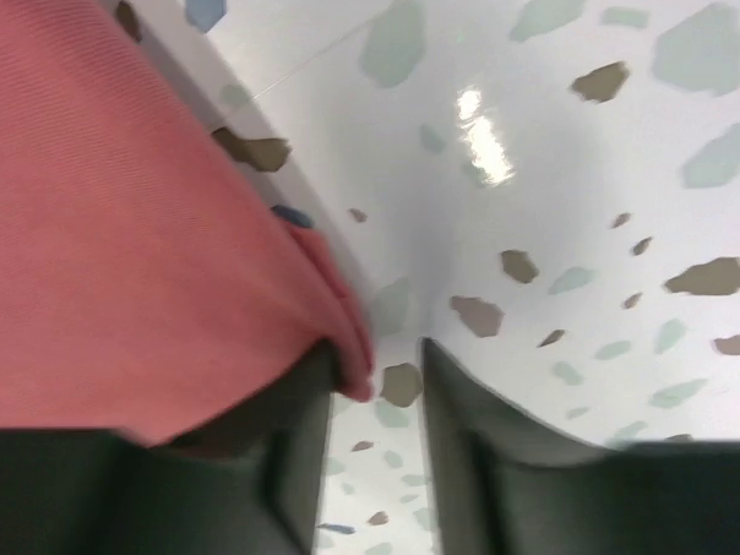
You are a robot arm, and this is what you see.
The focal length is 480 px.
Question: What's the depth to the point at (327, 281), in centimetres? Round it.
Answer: About 14 centimetres

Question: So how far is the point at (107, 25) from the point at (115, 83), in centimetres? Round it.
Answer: About 1 centimetre

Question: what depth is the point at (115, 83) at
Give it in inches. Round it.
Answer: About 4 inches

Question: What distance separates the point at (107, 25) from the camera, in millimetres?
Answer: About 102 millimetres

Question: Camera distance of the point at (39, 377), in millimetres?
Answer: About 158 millimetres

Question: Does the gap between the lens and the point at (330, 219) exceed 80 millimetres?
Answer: Yes

